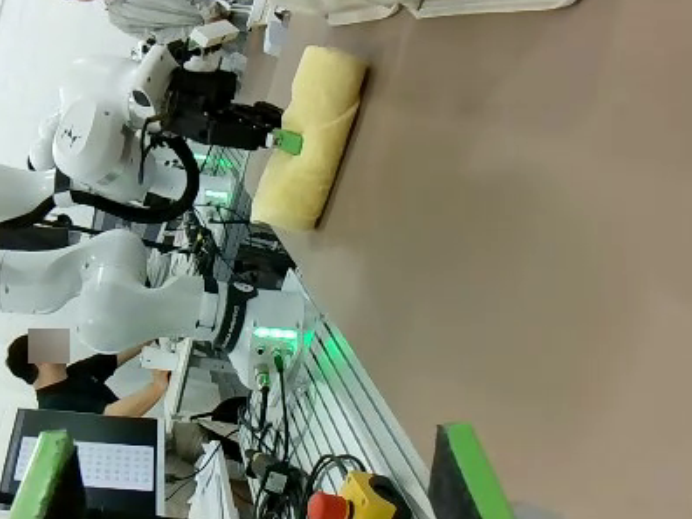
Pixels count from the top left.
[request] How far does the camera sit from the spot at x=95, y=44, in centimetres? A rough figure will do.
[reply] 406 cm
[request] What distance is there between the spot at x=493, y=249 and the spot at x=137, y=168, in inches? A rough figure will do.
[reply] 20 in
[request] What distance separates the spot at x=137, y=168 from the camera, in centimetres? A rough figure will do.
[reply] 76 cm
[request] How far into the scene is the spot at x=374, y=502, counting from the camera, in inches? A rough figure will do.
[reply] 26 in
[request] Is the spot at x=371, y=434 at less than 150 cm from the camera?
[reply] yep
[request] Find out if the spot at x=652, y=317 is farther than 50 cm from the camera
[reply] nope
